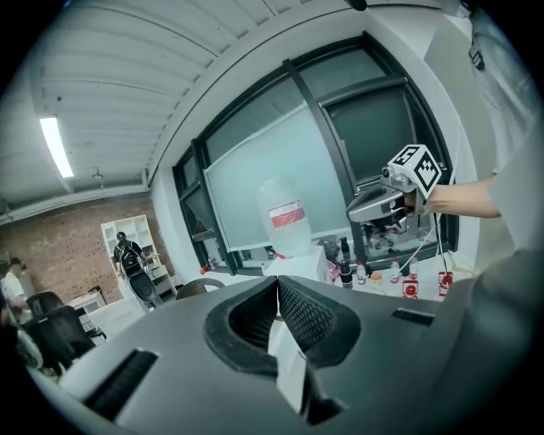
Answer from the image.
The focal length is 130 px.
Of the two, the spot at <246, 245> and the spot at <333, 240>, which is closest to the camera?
The spot at <333, 240>, it seems.
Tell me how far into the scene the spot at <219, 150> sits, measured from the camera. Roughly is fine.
About 1.7 metres from the camera.
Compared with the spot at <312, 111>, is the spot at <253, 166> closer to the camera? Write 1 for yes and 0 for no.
0
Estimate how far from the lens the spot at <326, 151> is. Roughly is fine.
It's about 1.0 metres away.
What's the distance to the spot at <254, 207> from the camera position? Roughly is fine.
I'd say 1.5 metres.
